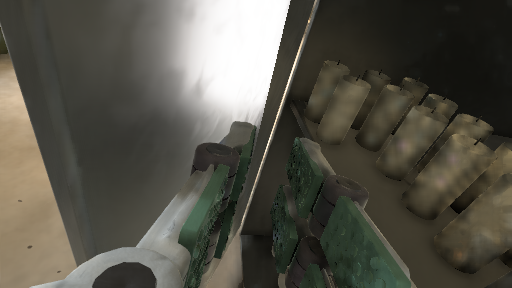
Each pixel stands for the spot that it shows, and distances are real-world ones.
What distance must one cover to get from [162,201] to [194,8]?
0.12 metres

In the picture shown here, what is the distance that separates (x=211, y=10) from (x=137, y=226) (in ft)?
0.42

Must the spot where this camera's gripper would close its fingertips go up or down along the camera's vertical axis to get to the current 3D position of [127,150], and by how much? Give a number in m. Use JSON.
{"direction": "up", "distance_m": 0.019}

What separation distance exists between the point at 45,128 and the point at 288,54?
317 mm

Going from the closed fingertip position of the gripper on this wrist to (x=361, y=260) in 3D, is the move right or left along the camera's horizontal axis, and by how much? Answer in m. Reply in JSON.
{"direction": "right", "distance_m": 0.023}

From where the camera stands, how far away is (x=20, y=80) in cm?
7.3

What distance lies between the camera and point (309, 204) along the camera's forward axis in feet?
0.32

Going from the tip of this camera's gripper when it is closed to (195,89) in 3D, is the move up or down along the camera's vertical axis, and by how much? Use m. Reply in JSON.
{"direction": "up", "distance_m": 0.053}

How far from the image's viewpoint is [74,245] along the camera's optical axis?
11.9cm

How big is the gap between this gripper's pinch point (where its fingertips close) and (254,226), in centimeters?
58.8

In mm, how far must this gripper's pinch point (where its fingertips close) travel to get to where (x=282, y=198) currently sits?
14

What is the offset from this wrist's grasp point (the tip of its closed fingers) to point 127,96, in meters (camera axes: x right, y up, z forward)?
(-0.054, 0.040, -0.029)

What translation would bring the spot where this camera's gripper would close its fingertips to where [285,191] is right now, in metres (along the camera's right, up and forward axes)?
(0.012, -0.005, 0.011)

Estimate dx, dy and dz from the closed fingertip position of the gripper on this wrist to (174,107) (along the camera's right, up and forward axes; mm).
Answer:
(-47, 41, 6)

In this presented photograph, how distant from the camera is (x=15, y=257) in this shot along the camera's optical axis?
0.53m

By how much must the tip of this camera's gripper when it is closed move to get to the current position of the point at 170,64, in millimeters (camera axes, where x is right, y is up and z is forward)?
(-43, 58, -12)

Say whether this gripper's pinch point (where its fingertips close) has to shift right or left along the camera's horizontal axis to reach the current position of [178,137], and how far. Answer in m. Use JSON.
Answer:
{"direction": "left", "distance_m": 0.051}

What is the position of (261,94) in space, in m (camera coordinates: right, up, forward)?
(0.007, 0.059, 0.299)

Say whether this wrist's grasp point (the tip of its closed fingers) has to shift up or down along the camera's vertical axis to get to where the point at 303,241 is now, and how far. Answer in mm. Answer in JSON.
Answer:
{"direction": "down", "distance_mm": 18}

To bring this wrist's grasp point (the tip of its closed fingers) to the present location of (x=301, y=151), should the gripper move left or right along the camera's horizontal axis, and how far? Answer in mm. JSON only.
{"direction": "right", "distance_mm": 18}
